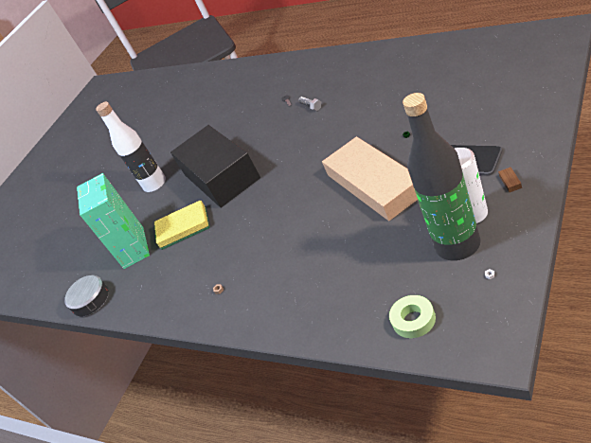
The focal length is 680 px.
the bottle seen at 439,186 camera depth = 0.99m.
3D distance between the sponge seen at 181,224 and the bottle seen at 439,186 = 0.61m.
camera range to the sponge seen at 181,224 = 1.40m.
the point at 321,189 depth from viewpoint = 1.35m.
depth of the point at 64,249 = 1.54m.
